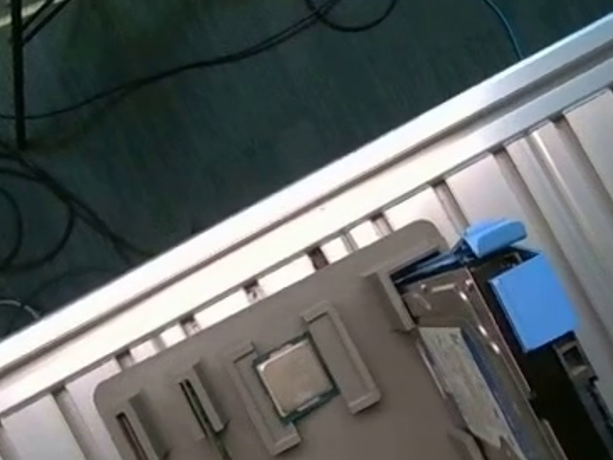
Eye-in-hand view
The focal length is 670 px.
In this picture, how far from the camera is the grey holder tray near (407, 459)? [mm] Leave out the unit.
347
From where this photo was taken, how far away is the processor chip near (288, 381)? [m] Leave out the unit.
0.343
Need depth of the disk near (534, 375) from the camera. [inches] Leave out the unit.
8.2
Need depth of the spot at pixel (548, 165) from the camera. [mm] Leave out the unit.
380
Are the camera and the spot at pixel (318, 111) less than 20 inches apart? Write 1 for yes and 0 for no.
0
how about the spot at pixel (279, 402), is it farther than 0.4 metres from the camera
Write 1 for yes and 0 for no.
0
